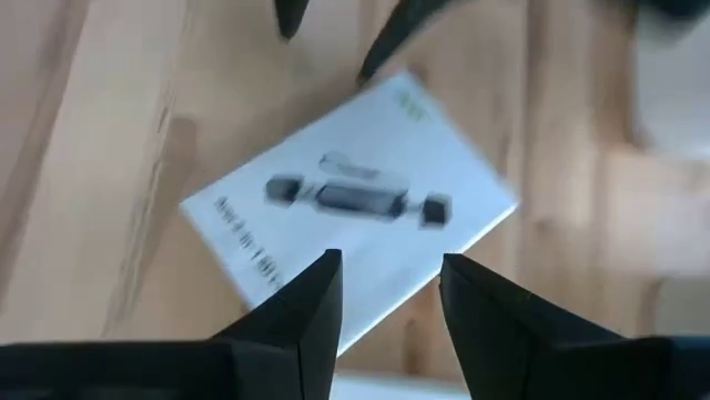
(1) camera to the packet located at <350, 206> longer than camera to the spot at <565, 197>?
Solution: no
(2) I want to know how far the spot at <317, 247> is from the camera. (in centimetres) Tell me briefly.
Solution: The distance from the camera to the spot at <317, 247> is 14.7 centimetres.
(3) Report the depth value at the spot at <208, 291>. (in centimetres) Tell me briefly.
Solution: From the viewpoint of this photo, the spot at <208, 291> is 14.9 centimetres away.
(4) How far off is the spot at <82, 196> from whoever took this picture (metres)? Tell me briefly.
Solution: The z-distance from the camera to the spot at <82, 196> is 0.145 metres.
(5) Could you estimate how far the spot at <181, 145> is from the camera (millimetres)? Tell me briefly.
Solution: The distance from the camera to the spot at <181, 145> is 156 millimetres.
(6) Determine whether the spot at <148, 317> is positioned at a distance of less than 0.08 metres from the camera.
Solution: no
